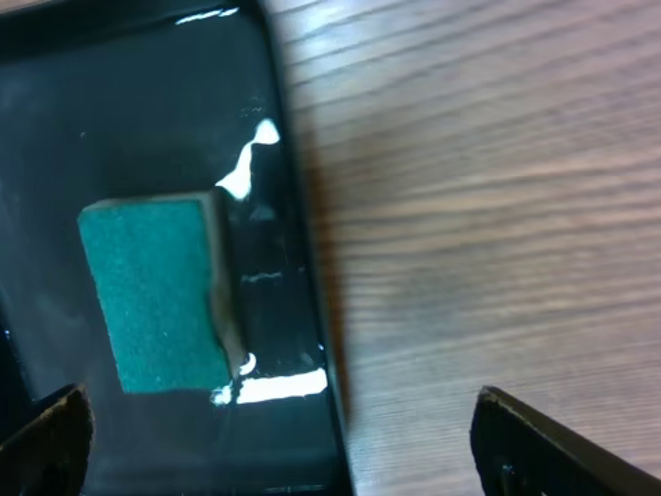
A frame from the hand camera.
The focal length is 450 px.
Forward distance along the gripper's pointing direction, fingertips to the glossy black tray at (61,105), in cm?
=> 14.0 cm
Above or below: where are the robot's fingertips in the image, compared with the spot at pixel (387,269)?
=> below
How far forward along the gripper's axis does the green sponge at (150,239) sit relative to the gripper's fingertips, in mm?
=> 102 mm
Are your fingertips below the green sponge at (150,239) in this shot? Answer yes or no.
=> yes
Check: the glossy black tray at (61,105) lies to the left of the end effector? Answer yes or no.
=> yes
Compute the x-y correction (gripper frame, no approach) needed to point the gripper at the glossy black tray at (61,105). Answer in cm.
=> 10.1 cm left, 4.5 cm up
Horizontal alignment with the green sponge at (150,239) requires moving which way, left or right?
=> left
